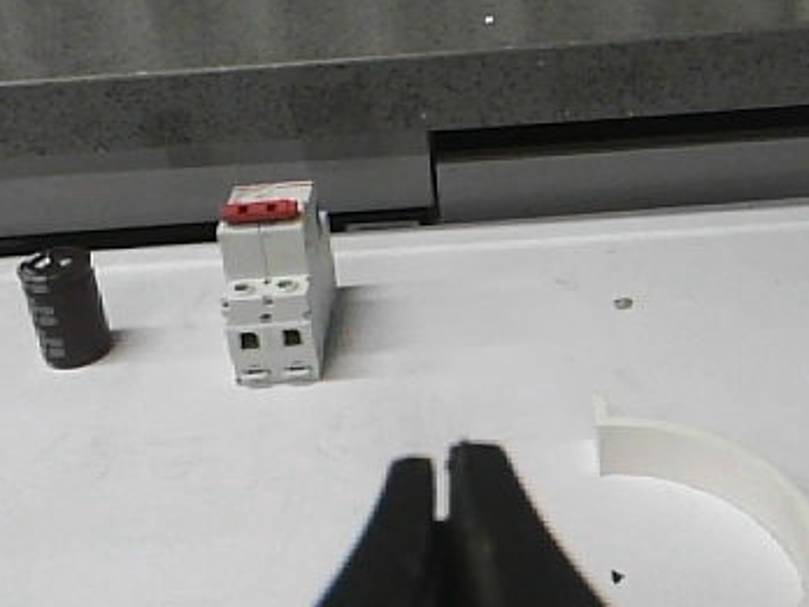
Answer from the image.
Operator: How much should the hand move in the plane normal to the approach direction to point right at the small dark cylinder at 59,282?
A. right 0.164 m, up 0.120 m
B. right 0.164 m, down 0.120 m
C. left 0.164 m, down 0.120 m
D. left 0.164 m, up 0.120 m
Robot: C. left 0.164 m, down 0.120 m
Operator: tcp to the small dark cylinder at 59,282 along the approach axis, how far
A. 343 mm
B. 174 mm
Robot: A. 343 mm
